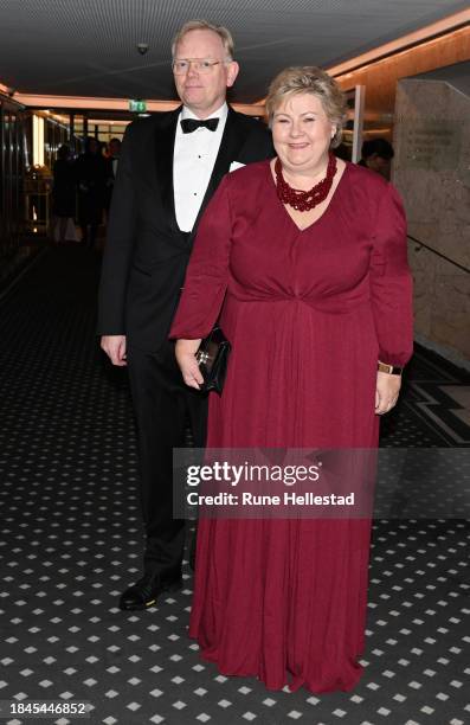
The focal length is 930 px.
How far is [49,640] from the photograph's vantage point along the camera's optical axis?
3303mm

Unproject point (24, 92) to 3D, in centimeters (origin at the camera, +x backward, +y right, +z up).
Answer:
(-1805, -410, 524)

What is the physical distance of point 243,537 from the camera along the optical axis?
2.92 metres

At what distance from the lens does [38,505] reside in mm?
4617

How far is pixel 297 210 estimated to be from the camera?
2.71m

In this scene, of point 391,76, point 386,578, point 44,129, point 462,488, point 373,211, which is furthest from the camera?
point 44,129

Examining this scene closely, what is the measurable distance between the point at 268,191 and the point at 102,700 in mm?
1669

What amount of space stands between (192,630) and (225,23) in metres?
6.35

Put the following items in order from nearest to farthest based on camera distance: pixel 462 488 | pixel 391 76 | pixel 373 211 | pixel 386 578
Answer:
1. pixel 373 211
2. pixel 386 578
3. pixel 462 488
4. pixel 391 76

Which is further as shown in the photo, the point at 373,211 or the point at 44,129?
the point at 44,129

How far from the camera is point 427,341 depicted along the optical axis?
957cm

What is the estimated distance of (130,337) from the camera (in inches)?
131

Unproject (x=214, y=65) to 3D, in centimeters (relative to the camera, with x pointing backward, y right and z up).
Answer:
(-308, -7, 98)

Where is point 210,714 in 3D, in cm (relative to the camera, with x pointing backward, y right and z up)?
(-287, -8, -109)

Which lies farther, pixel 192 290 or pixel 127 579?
pixel 127 579

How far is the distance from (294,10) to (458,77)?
7.74 feet

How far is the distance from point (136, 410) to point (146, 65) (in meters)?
9.80

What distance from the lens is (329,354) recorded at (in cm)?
278

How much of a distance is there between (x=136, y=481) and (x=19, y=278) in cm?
817

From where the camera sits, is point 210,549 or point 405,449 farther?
point 405,449

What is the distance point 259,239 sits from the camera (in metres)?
2.72

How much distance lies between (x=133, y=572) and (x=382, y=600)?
3.41ft

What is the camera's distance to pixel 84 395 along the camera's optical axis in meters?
6.73
